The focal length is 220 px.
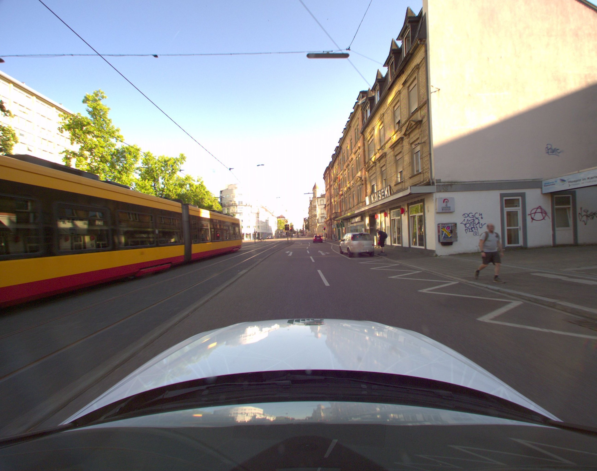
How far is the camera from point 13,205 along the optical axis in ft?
20.6

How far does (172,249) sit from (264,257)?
5.60m

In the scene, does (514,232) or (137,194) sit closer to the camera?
(137,194)

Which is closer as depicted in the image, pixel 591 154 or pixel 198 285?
pixel 198 285

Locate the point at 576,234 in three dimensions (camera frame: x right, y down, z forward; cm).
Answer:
(1548, 0, 1261)

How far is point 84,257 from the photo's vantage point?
19.8 ft

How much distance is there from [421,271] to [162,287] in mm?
9033

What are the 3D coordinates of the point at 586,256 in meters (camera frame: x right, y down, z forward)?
(11.65, 0.89, 9.18)

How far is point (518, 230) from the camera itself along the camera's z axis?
41.5 ft

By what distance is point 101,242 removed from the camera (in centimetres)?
860

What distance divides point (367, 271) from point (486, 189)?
9433mm

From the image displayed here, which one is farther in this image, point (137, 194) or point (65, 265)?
point (137, 194)

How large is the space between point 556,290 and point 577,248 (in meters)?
10.1

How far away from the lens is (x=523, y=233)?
12.6 metres

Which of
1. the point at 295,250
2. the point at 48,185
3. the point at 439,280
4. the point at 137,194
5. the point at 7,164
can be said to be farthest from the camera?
the point at 295,250

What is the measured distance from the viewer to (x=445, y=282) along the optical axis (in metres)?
6.69

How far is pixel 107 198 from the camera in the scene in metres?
6.91

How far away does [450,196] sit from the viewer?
12.4m

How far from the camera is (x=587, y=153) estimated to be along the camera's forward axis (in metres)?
12.7

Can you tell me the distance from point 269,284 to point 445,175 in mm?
11750

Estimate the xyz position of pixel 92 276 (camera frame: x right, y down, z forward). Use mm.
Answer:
(-5874, 1166, 6233)

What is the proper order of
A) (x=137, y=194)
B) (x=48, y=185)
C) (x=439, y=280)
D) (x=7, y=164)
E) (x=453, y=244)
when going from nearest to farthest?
1. (x=7, y=164)
2. (x=48, y=185)
3. (x=439, y=280)
4. (x=137, y=194)
5. (x=453, y=244)

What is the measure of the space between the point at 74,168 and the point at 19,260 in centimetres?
306
